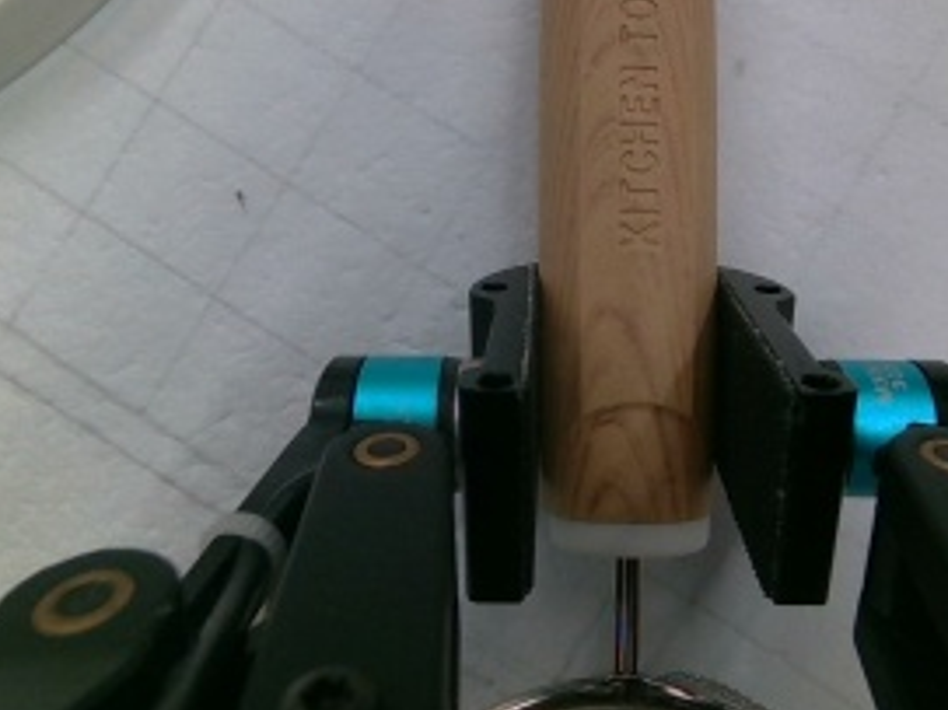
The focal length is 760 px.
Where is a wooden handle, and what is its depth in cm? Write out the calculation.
Location: (627, 225)
Edges: (540, 216), (715, 216)
Apparent size = 715 - 540 = 175 px
Actual size ≈ 2.0 cm
Distance from the camera = focal length · actual size / apparent size = 760 · 2.0 / 175 = 8.7 cm
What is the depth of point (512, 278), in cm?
8.9
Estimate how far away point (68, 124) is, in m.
0.114
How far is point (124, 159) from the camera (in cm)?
11.4
